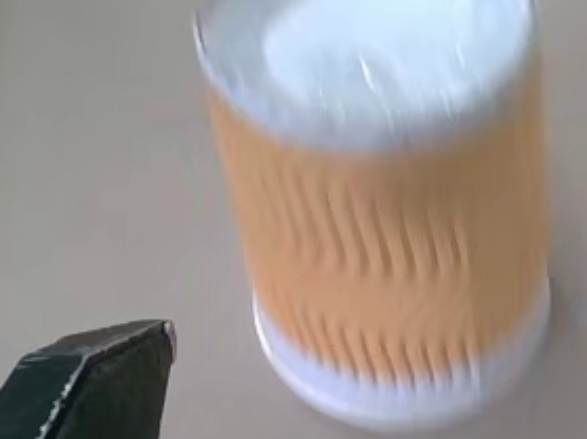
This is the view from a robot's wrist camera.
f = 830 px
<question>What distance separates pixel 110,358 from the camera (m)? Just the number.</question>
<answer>0.081</answer>
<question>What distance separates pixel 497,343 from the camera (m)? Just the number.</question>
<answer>0.174</answer>
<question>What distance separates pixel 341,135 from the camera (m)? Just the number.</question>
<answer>0.133</answer>
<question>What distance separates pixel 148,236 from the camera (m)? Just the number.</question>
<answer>0.225</answer>
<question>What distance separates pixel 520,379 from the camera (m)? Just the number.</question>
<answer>0.183</answer>
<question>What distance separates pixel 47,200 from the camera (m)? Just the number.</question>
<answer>0.238</answer>
